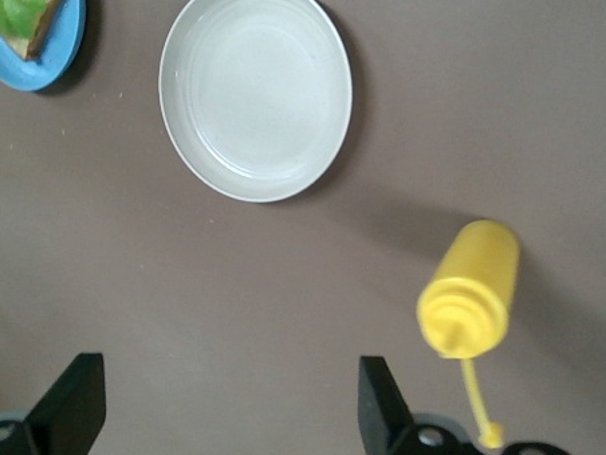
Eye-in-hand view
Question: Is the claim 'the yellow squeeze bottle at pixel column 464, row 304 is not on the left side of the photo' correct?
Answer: Yes

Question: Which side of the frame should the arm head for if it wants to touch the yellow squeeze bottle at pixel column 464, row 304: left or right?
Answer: Right

